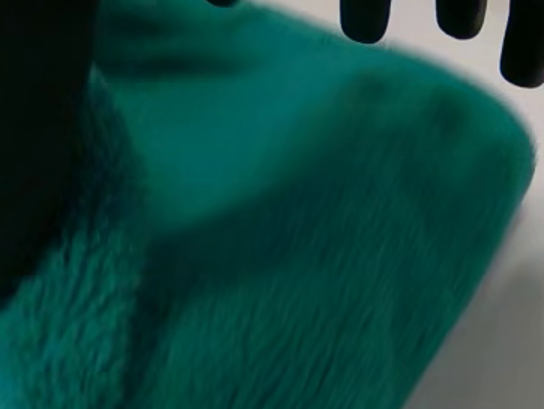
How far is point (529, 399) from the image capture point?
0.277 m

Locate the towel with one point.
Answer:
(287,281)

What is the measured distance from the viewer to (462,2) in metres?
0.203

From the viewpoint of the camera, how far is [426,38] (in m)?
0.562

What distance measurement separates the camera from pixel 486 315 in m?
0.315

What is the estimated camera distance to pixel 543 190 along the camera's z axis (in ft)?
1.265

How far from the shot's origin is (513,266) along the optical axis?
33.9 cm

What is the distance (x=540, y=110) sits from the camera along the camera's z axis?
17.65 inches
